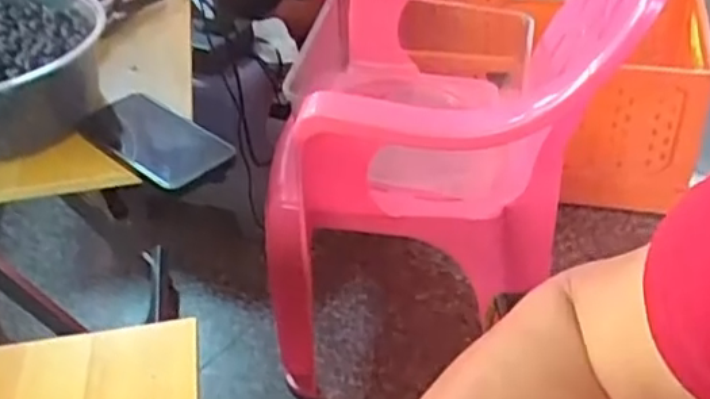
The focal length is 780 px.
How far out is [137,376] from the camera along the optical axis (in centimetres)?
52.3

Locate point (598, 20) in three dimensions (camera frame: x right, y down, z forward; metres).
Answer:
(0.290, -0.213, 0.941)

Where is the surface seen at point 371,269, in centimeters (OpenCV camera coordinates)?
(2.7, 11.8, 131.0)

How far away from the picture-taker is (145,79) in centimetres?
89.1

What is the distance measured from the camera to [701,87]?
1.27 metres

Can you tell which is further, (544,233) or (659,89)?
(659,89)

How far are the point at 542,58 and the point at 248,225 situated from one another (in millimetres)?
628

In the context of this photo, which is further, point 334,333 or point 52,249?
point 52,249

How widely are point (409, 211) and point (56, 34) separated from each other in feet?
1.72

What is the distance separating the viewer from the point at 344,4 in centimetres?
128.4

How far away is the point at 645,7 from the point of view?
72.7cm

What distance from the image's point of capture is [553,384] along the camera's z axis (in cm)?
34.5

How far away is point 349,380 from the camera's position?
45.79 inches

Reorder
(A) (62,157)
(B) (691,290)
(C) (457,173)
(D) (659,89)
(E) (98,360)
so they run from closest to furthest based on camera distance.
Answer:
(B) (691,290) → (E) (98,360) → (A) (62,157) → (C) (457,173) → (D) (659,89)

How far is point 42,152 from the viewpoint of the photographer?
731mm

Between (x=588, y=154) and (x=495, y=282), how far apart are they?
1.050 feet

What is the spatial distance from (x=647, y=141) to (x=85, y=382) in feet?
3.39

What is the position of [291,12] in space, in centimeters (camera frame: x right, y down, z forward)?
(-12.7, -37.4, 155.4)

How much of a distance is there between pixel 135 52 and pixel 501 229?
508 millimetres

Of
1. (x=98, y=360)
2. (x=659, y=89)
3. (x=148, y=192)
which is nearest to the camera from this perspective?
(x=98, y=360)

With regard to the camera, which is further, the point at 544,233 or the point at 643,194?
the point at 643,194

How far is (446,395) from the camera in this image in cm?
34.2

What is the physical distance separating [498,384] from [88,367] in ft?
1.01
